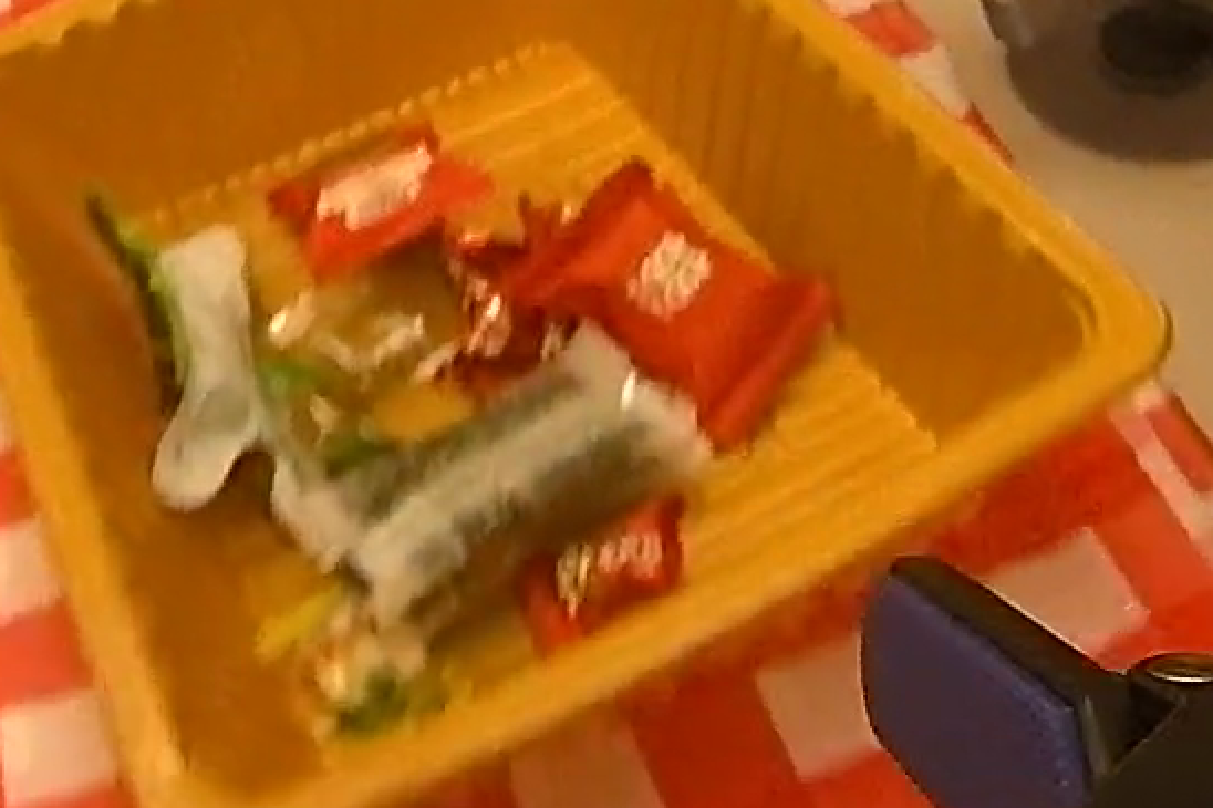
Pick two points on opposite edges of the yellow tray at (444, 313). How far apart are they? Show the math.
Actual span ≈ 21.2 cm
Edge pixels: (33, 490), (934, 104)
Span in the image = √((934 - 33)² + (490 - 104)²) = 980 px
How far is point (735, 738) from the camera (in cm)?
32.4
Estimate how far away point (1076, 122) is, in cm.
43.3
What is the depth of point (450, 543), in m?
0.343
